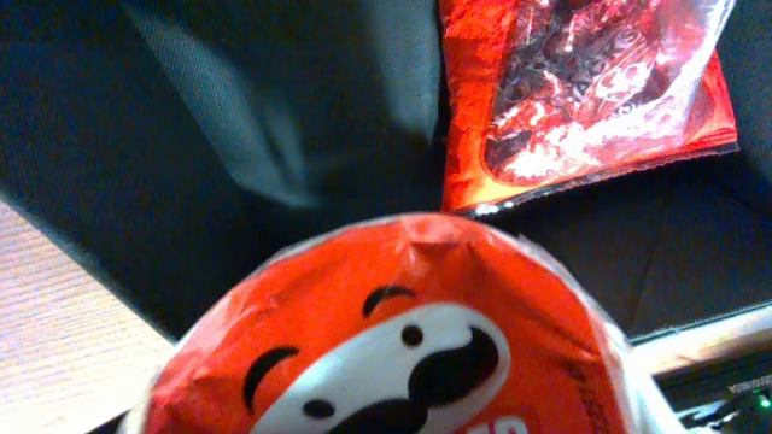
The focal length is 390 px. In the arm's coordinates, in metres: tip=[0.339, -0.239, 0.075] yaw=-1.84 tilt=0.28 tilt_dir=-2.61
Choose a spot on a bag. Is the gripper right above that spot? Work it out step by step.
Bag: at (591, 95)
Going straight down, the gripper lands at: (346, 182)
Offset right in the picture ≈ 0.061 m
Offset up in the picture ≈ 0.049 m
Picture right, in the arm's axes = (cos(yaw), sin(yaw)) = (cos(-1.84), sin(-1.84)) = (-0.266, -0.964)
Picture up, in the arm's axes = (-sin(yaw), cos(yaw)) = (0.964, -0.266)
Move = offset right × picture right + offset up × picture up = 0.061 × (-0.266, -0.964) + 0.049 × (0.964, -0.266) = (0.031, -0.072) m
Target = tip + move = (0.339, -0.239) + (0.031, -0.072) = (0.370, -0.311) m
Length of the move = √(0.031² + (-0.072)²) = 0.078 m
Lined up (within 0.02 m)? 0.078 ≥ 0.02, so no
